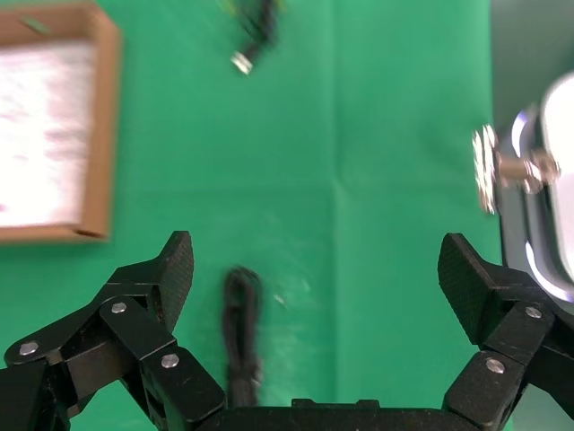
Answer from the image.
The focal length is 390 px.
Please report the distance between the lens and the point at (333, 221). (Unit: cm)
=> 36.8 cm
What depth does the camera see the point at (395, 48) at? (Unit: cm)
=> 38.9 cm
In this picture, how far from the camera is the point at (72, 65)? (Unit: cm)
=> 43.4 cm
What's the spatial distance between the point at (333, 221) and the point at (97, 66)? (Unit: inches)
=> 11.2 in
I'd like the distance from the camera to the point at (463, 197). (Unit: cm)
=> 35.8 cm
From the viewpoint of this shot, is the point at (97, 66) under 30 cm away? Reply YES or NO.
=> NO
